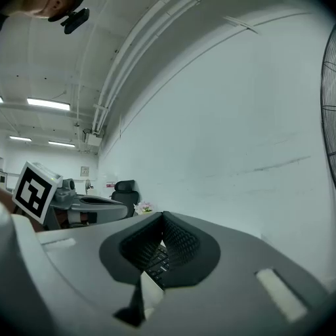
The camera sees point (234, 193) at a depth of 44.4 centimetres.
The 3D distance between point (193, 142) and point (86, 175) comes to 546.8 centimetres.
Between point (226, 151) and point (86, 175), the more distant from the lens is point (86, 175).
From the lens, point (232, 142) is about 46.4 centimetres away.
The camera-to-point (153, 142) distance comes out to 98.1 centimetres.
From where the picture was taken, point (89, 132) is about 258.5 centimetres away.
